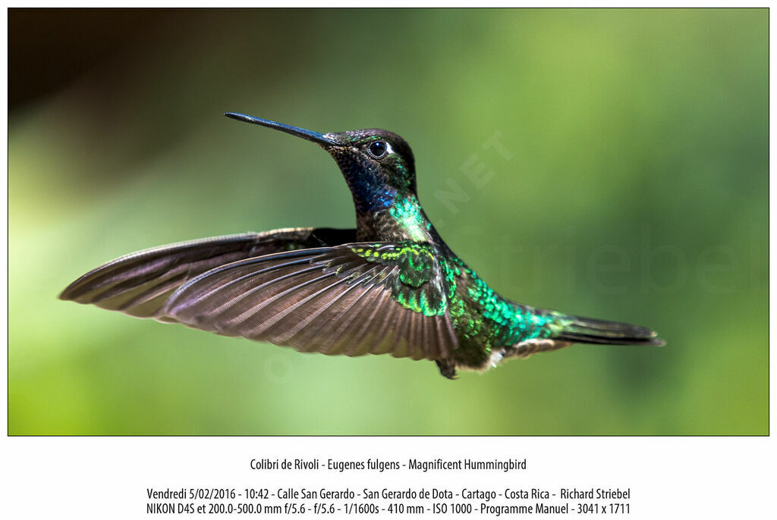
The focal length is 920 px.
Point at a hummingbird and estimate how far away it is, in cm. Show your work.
Pixel: (344, 280)
Opposite edges: (83, 274), (661, 339)
Size in the image = √((661 − 83)² + (339 − 274)²) = 582 px
Actual size ≈ 14.8 cm
Depth = focal length × actual size / size in the image = 920 × 14.8 / 582 = 23.4 cm
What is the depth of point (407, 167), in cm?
24.1
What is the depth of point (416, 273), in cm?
22.3
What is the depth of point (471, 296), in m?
0.25
